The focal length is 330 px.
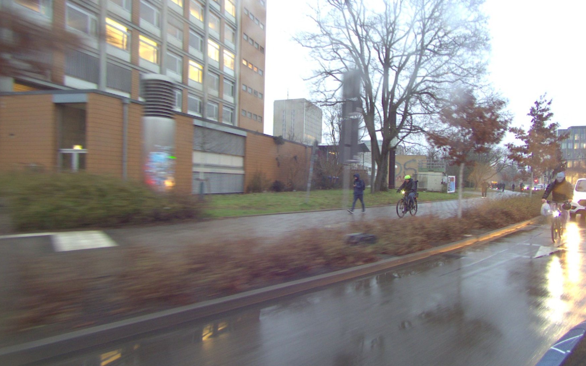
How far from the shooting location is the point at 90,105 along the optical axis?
1521 cm

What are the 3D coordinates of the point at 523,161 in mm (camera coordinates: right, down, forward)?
(13242, -1199, 18813)

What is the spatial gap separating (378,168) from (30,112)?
68.6 feet

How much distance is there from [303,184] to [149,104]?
21.8 metres

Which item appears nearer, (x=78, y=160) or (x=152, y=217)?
(x=152, y=217)

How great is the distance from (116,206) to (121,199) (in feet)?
0.92

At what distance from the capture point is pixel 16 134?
16.7m

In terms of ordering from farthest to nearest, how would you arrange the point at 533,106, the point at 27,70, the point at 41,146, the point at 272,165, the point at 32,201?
the point at 272,165
the point at 533,106
the point at 41,146
the point at 32,201
the point at 27,70

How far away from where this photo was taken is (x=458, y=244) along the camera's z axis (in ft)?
26.6

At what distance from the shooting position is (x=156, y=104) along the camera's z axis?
32.8 feet

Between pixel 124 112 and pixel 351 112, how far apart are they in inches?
545

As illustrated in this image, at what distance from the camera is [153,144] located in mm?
9936

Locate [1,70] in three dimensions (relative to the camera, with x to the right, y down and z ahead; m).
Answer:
(-2.75, -1.02, 3.14)

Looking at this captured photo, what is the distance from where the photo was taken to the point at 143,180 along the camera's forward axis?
9.92m

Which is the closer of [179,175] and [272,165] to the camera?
[179,175]

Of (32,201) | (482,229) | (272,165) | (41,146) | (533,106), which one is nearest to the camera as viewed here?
(32,201)

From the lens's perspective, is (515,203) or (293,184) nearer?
(515,203)

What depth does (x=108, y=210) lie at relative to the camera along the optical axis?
8.67 metres

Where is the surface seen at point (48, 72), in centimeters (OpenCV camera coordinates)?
(-291, -127, 397)

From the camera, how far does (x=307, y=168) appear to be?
31120 millimetres

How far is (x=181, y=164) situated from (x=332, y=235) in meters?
15.0

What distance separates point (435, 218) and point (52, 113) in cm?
1745

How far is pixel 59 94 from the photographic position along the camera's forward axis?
623 inches
